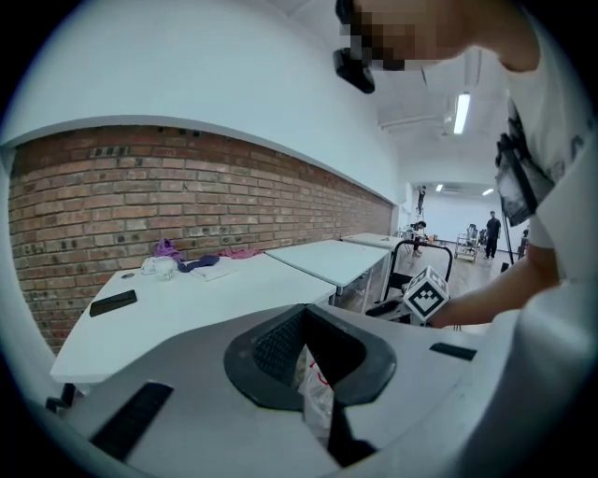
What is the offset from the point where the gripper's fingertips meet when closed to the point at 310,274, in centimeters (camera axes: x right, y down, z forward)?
(4.0, 11.6, 53.2)

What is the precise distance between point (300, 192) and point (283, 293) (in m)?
0.86

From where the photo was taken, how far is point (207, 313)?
0.30 metres

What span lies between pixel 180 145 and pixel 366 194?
87.11 inches

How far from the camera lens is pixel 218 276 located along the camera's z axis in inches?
19.52

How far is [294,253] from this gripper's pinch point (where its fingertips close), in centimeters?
81.6

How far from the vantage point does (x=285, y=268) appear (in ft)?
2.10

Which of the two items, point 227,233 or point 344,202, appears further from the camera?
point 344,202

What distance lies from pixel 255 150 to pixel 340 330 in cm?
98.5

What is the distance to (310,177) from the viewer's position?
3.776 feet

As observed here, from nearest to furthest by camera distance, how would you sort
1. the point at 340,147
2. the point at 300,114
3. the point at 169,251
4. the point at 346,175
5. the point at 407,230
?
the point at 169,251 → the point at 300,114 → the point at 340,147 → the point at 346,175 → the point at 407,230

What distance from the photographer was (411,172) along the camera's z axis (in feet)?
9.37

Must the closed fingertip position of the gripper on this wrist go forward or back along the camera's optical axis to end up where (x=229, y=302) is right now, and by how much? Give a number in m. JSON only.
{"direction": "forward", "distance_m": 0.251}

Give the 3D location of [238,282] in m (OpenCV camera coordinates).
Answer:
(-0.225, 0.165, 0.480)

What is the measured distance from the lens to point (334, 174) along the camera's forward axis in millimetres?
1299

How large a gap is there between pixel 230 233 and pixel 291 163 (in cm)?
67.8

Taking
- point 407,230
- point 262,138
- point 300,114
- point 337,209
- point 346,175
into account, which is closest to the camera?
point 262,138

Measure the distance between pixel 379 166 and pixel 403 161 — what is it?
6.388 feet

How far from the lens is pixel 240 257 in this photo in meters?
0.73

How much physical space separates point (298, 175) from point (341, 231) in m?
0.84

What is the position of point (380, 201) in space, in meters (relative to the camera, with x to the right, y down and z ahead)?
(1.599, -0.727, 2.538)

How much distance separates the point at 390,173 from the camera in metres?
2.40

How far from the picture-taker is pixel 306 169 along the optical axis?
1101 mm

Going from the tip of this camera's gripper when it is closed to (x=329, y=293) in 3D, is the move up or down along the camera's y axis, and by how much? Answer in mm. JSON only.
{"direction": "down", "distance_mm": 139}

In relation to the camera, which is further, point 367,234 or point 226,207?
point 367,234

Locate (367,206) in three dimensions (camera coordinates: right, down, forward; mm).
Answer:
(1065, -489, 2080)
